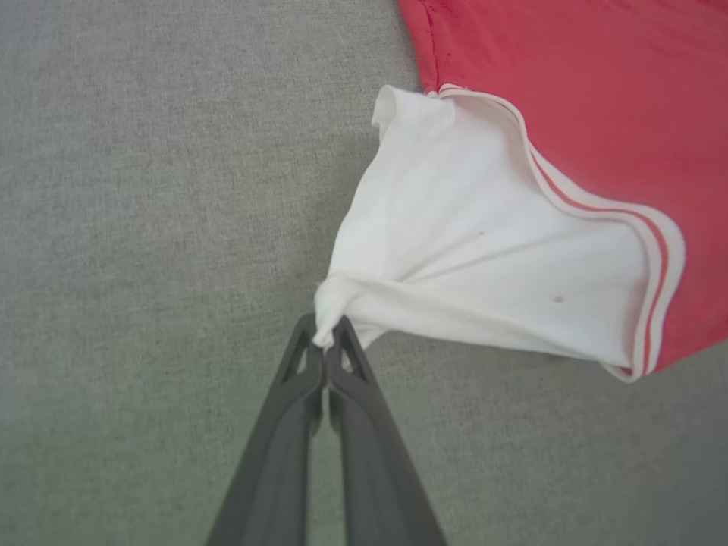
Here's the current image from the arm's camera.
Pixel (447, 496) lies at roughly 14.4 centimeters from the camera.
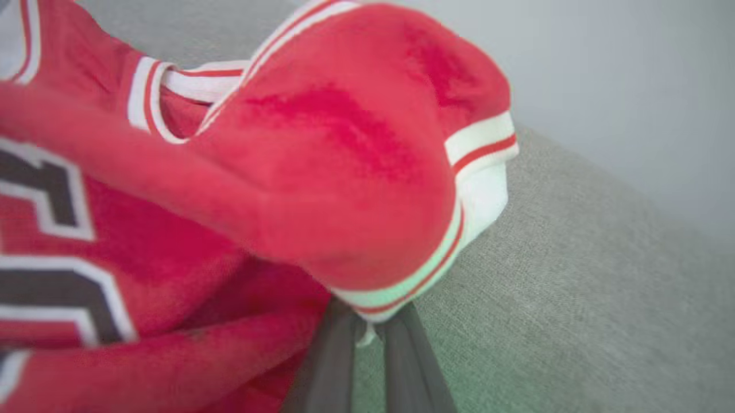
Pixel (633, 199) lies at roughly 16.3 centimeters from the camera.
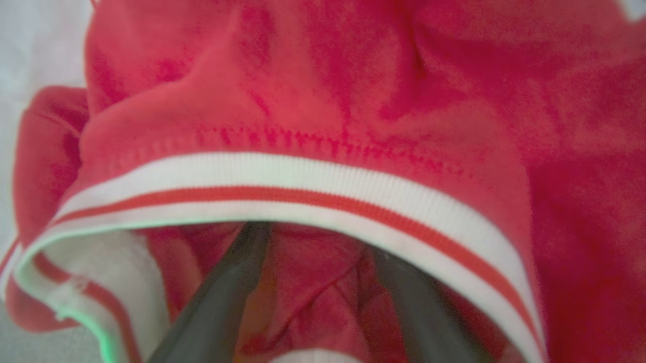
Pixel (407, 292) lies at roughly 6.9 centimeters from the camera.
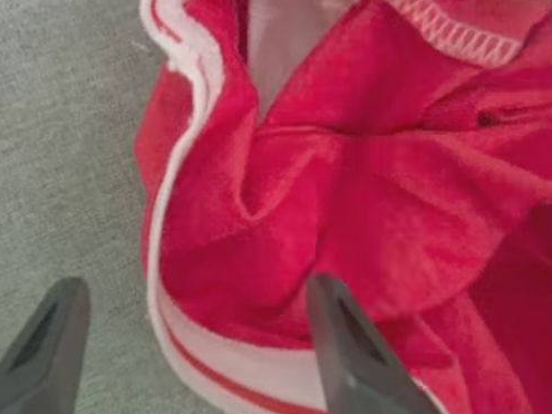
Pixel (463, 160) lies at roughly 11.5 centimeters from the camera.
